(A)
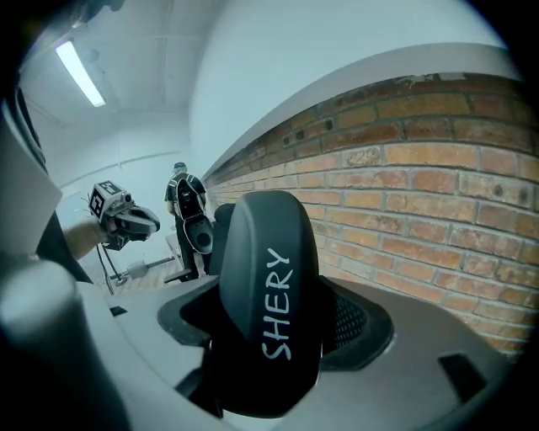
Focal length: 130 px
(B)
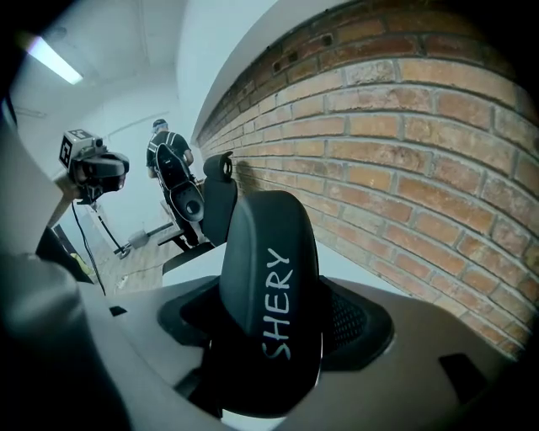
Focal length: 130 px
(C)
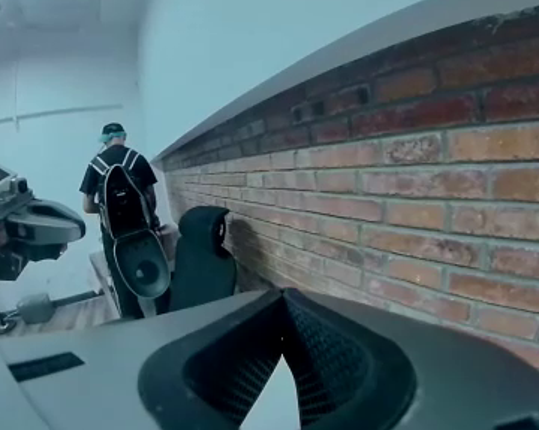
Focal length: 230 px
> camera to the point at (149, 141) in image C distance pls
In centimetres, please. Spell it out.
Two hundred four centimetres
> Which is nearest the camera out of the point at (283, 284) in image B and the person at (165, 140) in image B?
The point at (283, 284) in image B
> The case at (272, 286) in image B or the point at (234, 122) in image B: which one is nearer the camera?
The case at (272, 286) in image B
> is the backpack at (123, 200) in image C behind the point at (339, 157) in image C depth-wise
Yes
